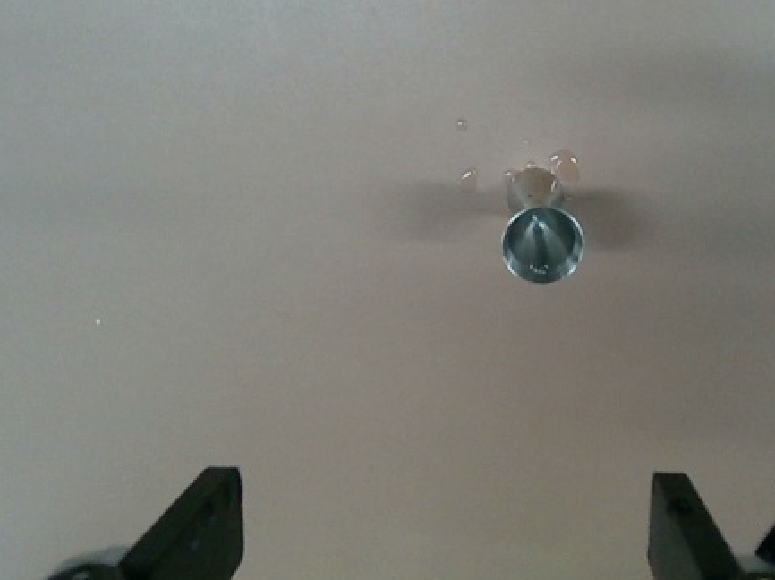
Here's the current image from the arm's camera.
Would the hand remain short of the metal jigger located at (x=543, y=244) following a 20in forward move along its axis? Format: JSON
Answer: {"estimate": false}
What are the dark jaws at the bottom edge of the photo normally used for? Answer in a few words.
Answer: Gripping and holding objects.
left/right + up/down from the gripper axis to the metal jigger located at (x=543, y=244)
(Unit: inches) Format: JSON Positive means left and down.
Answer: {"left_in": -1.7, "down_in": -1.6}
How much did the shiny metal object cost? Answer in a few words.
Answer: Can't tell from the photo.
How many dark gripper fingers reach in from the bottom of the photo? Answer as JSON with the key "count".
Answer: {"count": 2}
